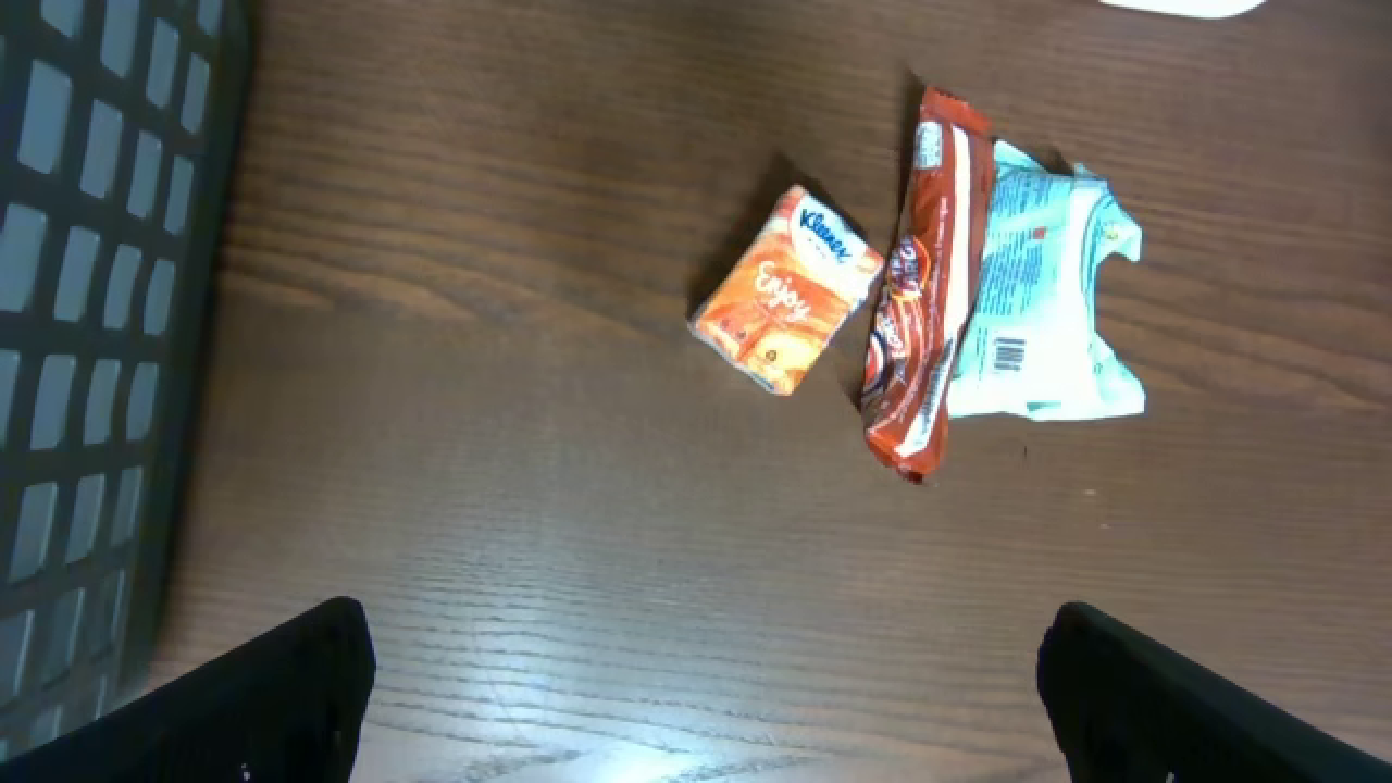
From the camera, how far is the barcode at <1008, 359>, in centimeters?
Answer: 29.7 centimeters
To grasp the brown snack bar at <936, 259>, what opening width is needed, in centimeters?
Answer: 3.6 centimeters
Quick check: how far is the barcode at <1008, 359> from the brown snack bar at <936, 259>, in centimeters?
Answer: 5.2 centimeters
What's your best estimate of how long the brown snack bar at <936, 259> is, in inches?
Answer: 6.3 inches
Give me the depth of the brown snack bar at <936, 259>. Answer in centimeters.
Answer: 29.7 centimeters
